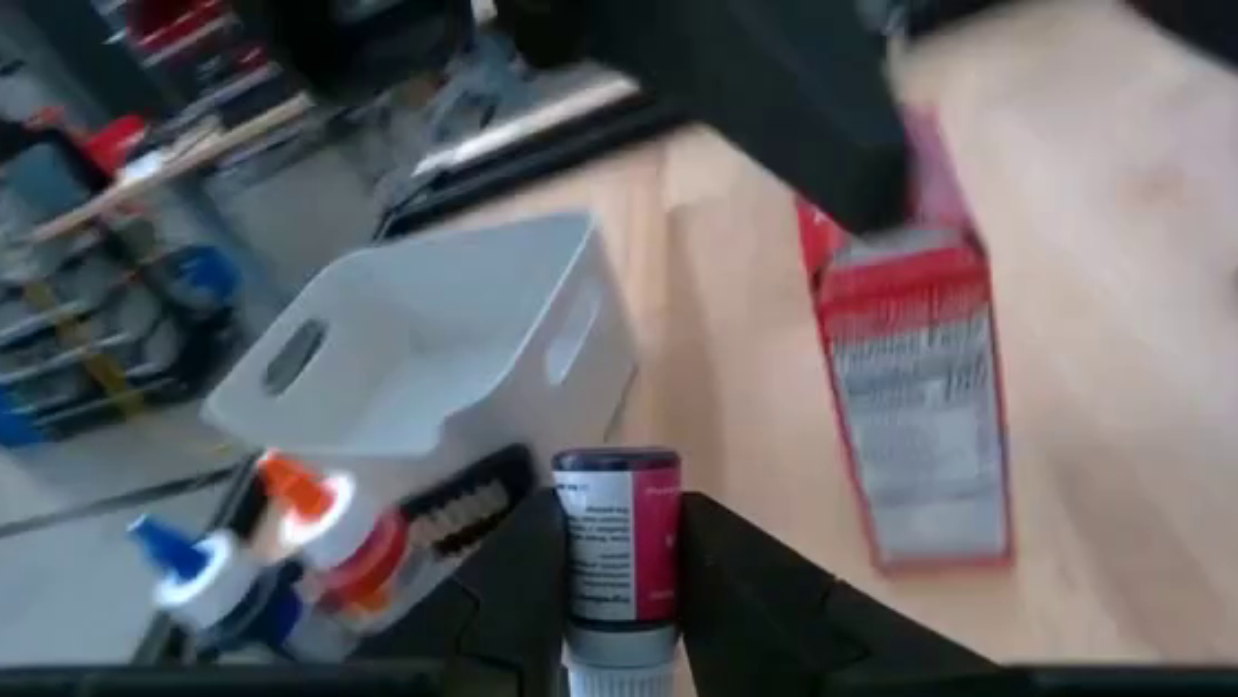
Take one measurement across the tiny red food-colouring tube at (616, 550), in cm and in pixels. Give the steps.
Real span ≈ 2.3 cm
Opposite edges: (616, 448), (616, 622)
Span in the image = 622 − 448 = 174 px
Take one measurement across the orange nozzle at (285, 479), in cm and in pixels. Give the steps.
Real span ≈ 2.6 cm
Opposite edges: (259, 461), (328, 509)
Span in the image = √((328 − 259)² + (509 − 461)²) = 84 px
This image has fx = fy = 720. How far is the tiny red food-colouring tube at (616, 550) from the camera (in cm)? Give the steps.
Depth = focal length × real span ÷ span in the image = 720 × 2.3 ÷ 174 = 9.5 cm
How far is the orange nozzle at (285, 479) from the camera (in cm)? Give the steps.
Depth = focal length × real span ÷ span in the image = 720 × 2.6 ÷ 84 = 22.3 cm
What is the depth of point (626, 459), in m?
0.095
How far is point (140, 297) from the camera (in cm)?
269.1
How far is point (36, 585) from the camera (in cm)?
225.8
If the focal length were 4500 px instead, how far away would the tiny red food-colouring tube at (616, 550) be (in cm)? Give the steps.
Depth = focal length × real span ÷ span in the image = 4500 × 2.3 ÷ 174 = 59.5 cm
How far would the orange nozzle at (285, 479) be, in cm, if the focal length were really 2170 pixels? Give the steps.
Depth = focal length × real span ÷ span in the image = 2170 × 2.6 ÷ 84 = 67.2 cm
